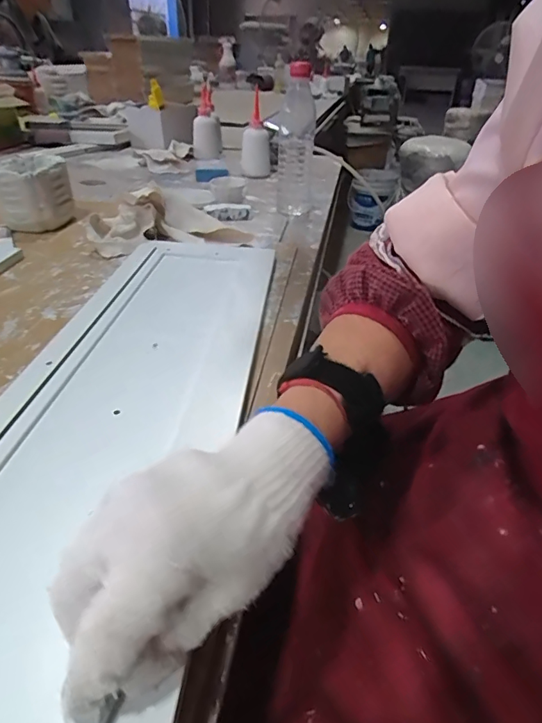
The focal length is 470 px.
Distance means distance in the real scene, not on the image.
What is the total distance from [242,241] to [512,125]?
1.524ft

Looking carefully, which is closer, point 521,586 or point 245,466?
point 245,466

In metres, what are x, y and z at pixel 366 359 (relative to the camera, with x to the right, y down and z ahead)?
(0.057, -0.001, 0.280)

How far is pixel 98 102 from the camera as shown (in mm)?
1784

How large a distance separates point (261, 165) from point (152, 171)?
0.798 feet

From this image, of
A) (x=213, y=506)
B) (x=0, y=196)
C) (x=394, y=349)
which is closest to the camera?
(x=213, y=506)

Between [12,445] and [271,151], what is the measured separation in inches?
36.31

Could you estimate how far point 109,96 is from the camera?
1.832 m

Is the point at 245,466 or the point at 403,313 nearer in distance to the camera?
the point at 245,466

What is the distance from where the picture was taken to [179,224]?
0.656 metres

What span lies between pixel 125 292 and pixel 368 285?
29.6cm

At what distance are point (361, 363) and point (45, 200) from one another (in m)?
0.573

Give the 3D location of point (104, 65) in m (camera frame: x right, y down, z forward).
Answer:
(-0.636, -1.127, 1.801)

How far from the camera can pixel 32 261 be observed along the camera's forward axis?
59.4 centimetres

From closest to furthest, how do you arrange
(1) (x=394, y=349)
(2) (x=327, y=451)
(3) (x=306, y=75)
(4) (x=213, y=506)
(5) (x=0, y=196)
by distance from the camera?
1. (4) (x=213, y=506)
2. (2) (x=327, y=451)
3. (1) (x=394, y=349)
4. (5) (x=0, y=196)
5. (3) (x=306, y=75)

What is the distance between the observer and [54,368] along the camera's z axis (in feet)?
1.249

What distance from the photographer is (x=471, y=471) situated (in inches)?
12.01

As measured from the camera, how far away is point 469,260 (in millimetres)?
280

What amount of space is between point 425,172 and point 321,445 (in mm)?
2677

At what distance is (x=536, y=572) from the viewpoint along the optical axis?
0.250 metres

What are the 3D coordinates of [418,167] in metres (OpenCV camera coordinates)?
(0.789, -1.035, 2.525)

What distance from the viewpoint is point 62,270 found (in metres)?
0.574

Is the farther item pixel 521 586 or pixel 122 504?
pixel 521 586
